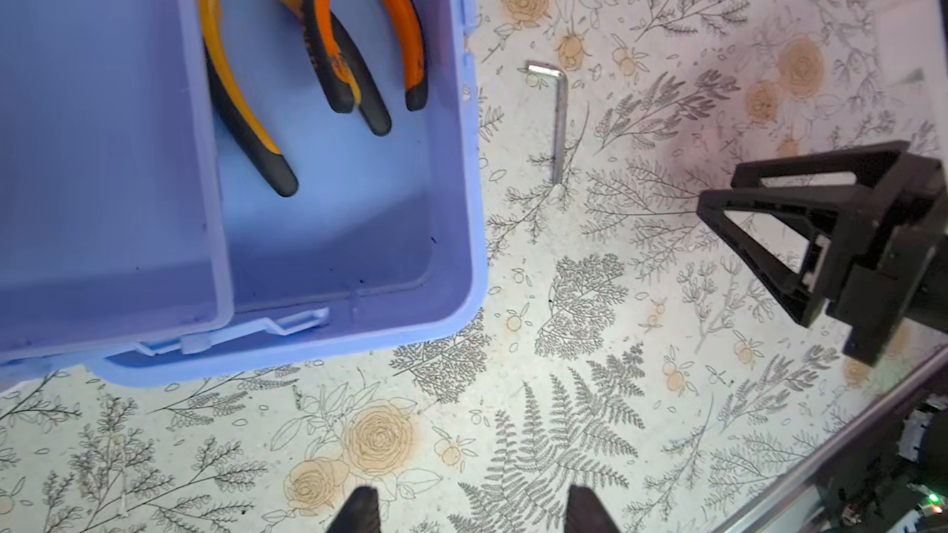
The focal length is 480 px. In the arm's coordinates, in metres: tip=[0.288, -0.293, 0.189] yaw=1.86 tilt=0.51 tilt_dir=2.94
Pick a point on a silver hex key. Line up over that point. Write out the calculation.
Silver hex key: at (559, 124)
Where the gripper would land: (388, 329)
Gap right in the image ≈ 0.101 m
Gap up in the image ≈ 0.111 m
Image right, in the arm's axes = (cos(yaw), sin(yaw)) = (cos(1.86), sin(1.86)) = (-0.285, 0.958)
Image up, in the arm's axes = (-sin(yaw), cos(yaw)) = (-0.958, -0.285)
Move = gap right · image right + gap up · image up = 0.101 · (-0.285, 0.958) + 0.111 · (-0.958, -0.285) = (-0.135, 0.065) m
Target = tip + move = (0.288, -0.293) + (-0.135, 0.065) = (0.153, -0.228) m
Distance to move = √((-0.135)² + 0.065²) = 0.150 m
Lined up already (within 0.02 m)? 0.150 ≥ 0.02, so no
